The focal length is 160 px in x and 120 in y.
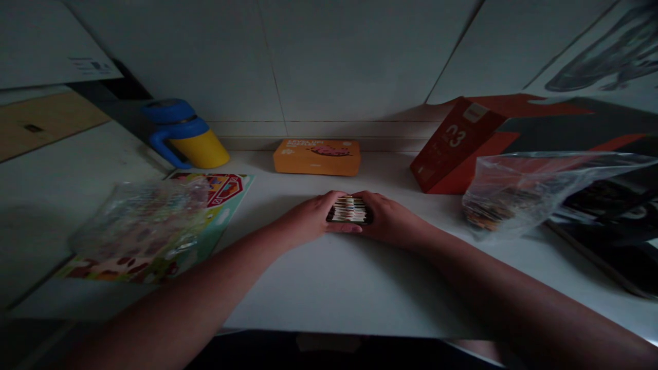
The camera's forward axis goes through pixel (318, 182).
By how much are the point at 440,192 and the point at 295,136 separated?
42.8cm

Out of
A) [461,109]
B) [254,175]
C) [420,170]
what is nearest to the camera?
[461,109]

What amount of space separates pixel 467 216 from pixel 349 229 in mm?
249

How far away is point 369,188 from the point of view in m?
0.404

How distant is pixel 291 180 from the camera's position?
0.427m

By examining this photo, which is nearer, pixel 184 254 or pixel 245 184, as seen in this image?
pixel 184 254

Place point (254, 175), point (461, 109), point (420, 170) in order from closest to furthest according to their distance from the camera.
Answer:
point (461, 109)
point (420, 170)
point (254, 175)

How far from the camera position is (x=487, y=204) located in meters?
0.288

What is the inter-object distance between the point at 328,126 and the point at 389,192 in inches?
11.45

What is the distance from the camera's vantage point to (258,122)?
44.6 centimetres

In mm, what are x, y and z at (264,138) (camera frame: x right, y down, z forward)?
(-170, -185, 498)

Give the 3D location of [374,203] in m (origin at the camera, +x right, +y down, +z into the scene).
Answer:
(0.095, 0.046, 0.269)

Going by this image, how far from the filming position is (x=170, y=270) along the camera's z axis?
0.263m

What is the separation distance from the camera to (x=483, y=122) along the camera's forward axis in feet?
0.782

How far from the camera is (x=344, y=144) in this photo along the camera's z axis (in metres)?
0.446

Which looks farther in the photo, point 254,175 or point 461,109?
point 254,175

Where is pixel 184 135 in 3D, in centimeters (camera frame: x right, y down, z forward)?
(-31.1, -14.5, 36.8)

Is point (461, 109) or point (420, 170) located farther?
point (420, 170)

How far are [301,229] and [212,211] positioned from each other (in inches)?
9.13

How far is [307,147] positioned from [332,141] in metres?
0.082

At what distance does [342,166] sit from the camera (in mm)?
405

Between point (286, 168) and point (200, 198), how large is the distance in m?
0.216

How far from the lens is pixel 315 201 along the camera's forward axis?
27.0cm
